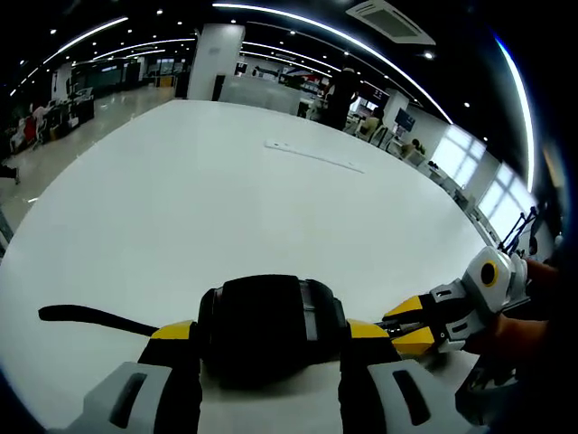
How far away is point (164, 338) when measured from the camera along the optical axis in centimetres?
7.2

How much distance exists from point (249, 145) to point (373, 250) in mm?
328

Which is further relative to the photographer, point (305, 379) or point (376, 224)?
point (376, 224)

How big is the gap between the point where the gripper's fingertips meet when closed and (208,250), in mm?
107

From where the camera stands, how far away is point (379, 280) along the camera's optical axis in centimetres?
21.1

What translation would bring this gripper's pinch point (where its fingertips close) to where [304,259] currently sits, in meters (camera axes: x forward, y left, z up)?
(0.092, -0.025, 0.024)

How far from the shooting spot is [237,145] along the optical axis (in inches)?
14.85

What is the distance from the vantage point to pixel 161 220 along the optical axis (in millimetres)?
192

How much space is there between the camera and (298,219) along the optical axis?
0.828 ft

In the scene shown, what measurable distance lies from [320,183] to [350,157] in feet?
0.881

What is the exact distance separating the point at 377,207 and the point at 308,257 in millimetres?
225

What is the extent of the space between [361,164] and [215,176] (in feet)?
1.465

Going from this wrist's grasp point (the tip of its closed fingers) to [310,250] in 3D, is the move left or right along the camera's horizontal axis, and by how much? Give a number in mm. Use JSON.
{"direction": "right", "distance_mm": 33}

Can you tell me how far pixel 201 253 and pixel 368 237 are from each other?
9.12 inches

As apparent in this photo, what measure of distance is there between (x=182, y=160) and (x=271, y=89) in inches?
35.90

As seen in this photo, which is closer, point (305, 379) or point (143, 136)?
point (305, 379)

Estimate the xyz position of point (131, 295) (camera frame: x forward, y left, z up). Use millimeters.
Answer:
(125, 131, -59)

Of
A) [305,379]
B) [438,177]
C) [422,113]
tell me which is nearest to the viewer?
[305,379]

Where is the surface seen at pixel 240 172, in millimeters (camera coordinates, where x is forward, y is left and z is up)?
(300, 62, 93)

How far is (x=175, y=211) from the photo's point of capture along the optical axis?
8.15 inches

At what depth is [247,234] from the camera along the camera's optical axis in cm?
21.1

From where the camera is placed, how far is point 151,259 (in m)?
0.155

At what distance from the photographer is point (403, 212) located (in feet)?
1.236

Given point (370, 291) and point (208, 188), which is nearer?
point (370, 291)

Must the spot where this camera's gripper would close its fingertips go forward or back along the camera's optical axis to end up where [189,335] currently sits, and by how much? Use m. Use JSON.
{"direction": "back", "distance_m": 0.036}

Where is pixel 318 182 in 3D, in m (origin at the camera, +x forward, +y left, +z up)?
(0.344, -0.074, 0.087)

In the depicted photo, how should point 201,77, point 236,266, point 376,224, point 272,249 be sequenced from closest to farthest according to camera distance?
1. point 236,266
2. point 272,249
3. point 376,224
4. point 201,77
